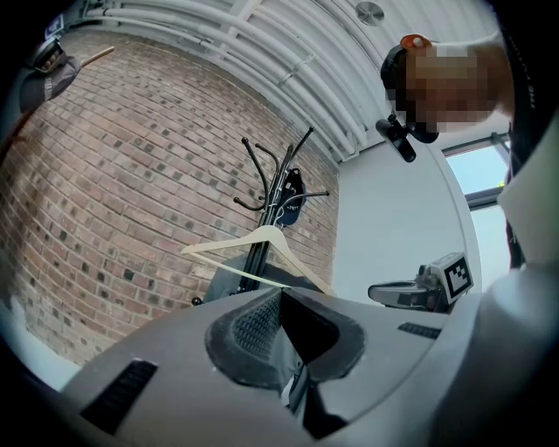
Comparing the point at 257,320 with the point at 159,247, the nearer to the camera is the point at 257,320.
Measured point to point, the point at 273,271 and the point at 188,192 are 0.510 metres apart.
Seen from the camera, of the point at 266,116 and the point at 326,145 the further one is the point at 326,145.
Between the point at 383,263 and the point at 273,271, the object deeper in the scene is the point at 383,263.
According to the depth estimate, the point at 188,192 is 0.522 metres from the camera.
